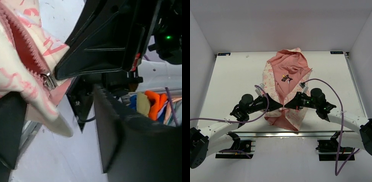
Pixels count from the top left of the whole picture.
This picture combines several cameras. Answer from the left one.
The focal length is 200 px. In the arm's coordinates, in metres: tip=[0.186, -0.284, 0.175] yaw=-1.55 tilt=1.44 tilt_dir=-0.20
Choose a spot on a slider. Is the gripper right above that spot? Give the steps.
Slider: pixel (48, 80)
Where the gripper would land: (41, 91)
Gap right in the picture ≈ 0.007 m
Gap up in the picture ≈ 0.012 m
Picture right, in the arm's axes = (cos(yaw), sin(yaw)) = (cos(-1.55), sin(-1.55)) = (0.021, -1.000)
Picture up, in the arm's axes = (-sin(yaw), cos(yaw)) = (1.000, 0.021)
Move = gap right * picture right + gap up * picture up = 0.007 * (0.021, -1.000) + 0.012 * (1.000, 0.021) = (0.012, -0.007) m
New position = tip + move = (0.186, -0.284) + (0.012, -0.007) = (0.198, -0.291) m
Length of the move = sqrt(0.012^2 + (-0.007)^2) = 0.014 m
Lined up (within 0.02 m)? 0.014 < 0.02, so yes
